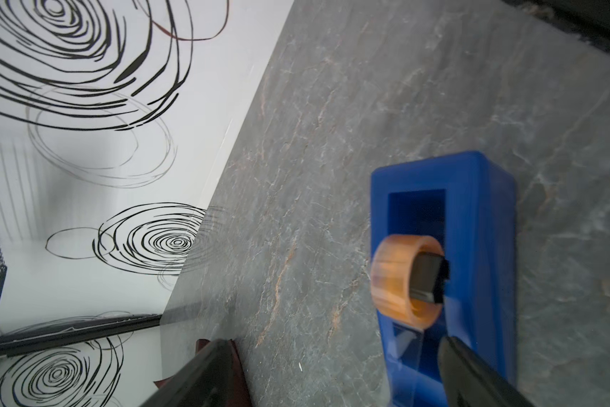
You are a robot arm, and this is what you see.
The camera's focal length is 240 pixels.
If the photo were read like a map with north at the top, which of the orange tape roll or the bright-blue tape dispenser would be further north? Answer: the bright-blue tape dispenser
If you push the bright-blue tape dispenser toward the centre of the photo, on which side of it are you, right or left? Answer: right
